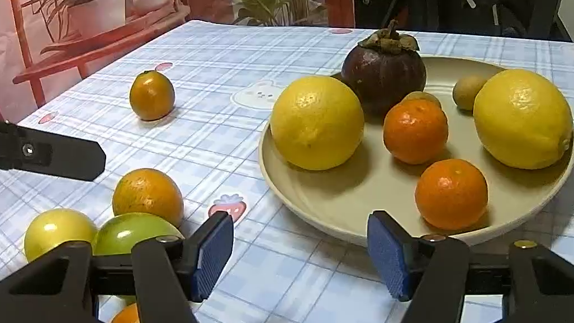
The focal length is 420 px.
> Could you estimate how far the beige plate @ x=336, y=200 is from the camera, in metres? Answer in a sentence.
The camera sees the beige plate @ x=336, y=200 at a depth of 0.235 metres.
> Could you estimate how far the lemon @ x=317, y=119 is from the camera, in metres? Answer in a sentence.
The camera sees the lemon @ x=317, y=119 at a depth of 0.231 metres.
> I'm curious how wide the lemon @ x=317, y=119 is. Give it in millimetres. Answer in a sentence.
To grasp the lemon @ x=317, y=119, the gripper must open about 55 millimetres.
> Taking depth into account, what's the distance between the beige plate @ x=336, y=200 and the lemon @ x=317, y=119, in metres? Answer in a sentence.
The segment joining the beige plate @ x=336, y=200 and the lemon @ x=317, y=119 has a length of 0.048 metres.
